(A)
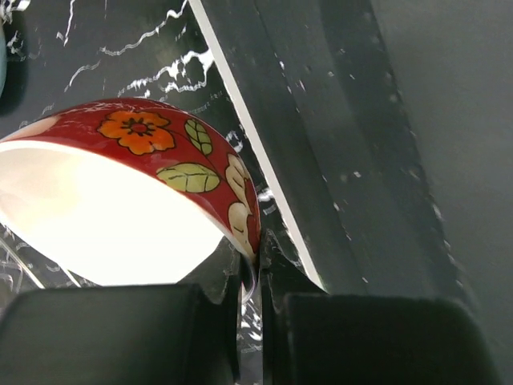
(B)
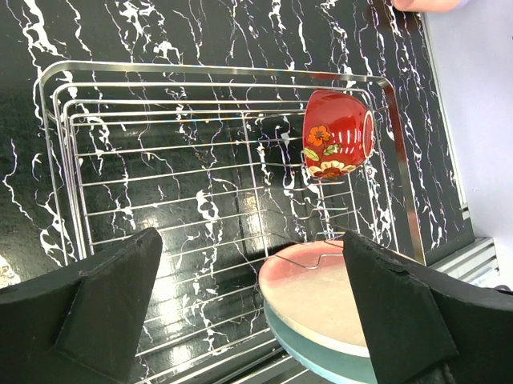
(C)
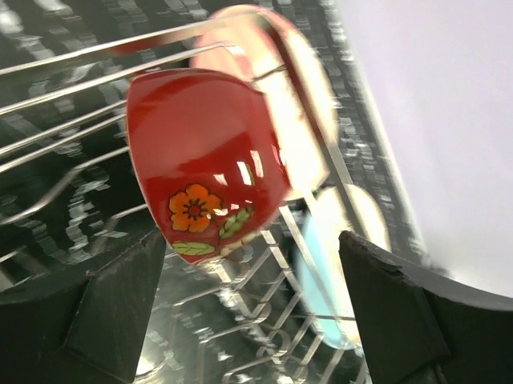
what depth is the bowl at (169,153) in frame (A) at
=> The camera is 10.1 centimetres from the bowl at (169,153) in frame (A).
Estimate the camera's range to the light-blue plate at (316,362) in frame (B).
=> Somewhere near 27.0 centimetres.
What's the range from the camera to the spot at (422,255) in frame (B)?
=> 41.5 centimetres or so.
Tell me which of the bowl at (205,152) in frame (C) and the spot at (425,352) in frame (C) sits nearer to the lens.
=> the spot at (425,352) in frame (C)
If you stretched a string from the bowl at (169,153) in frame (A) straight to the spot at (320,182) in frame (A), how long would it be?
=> Looks like 13.7 centimetres.
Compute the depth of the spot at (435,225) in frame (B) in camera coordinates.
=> The depth is 62.2 centimetres.
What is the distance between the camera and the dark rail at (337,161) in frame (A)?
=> Looks like 20.7 centimetres.
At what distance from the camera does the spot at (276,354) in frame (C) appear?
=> Depth: 31.9 centimetres.
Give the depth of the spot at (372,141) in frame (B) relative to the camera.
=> It's about 40.4 centimetres away.
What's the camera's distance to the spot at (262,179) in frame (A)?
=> The spot at (262,179) in frame (A) sits about 23.5 centimetres away.
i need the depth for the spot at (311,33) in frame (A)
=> Estimated at 18.4 centimetres.
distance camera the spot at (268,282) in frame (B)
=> 34.5 centimetres or so.
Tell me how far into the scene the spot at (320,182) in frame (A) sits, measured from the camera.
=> About 21.8 centimetres.
